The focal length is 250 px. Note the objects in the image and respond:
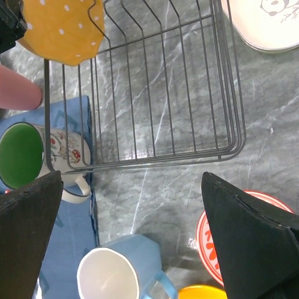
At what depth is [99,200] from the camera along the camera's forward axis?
0.419 metres

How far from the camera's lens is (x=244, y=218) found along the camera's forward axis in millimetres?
91

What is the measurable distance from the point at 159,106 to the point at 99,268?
0.811 ft

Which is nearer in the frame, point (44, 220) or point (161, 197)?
point (44, 220)

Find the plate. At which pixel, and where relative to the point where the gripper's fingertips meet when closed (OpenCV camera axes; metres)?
[63, 26], offset (-0.103, -0.182, 0.168)

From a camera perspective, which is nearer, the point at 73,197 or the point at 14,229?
the point at 14,229

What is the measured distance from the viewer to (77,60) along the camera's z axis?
345 millimetres

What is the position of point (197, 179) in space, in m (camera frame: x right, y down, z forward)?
(0.070, 0.044, 0.359)

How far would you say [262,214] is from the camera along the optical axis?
0.085 m

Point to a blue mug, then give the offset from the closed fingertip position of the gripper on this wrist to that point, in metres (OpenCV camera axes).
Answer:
[116, 274], offset (-0.031, 0.145, 0.168)

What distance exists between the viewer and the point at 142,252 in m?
0.304

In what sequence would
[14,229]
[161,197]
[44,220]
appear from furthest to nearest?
1. [161,197]
2. [44,220]
3. [14,229]

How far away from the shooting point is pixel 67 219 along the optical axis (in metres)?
0.431

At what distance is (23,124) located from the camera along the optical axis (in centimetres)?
35.2

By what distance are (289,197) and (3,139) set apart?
0.414 m

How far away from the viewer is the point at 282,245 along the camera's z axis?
6.6 cm

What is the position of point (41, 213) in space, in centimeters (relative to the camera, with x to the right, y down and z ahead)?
(-5.3, 3.1, 11.8)

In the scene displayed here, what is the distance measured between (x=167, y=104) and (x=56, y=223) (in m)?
0.291

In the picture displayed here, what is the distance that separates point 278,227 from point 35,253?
102 mm
